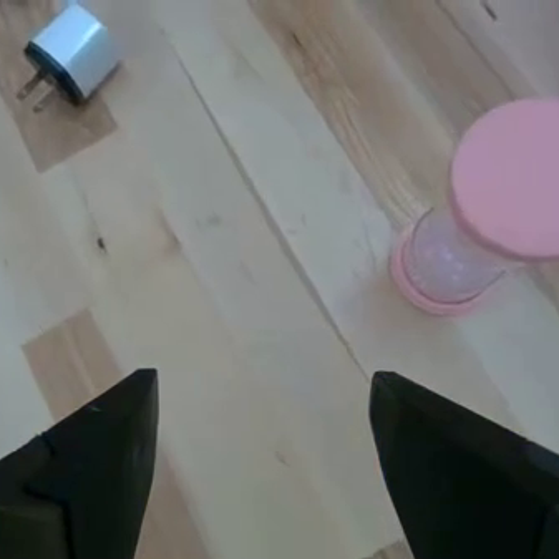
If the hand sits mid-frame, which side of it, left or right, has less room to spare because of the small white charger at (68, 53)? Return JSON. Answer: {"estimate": "left"}
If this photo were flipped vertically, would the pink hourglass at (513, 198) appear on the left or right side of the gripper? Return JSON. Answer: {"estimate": "right"}
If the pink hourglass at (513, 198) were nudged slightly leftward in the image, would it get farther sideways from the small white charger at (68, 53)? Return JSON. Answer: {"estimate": "no"}
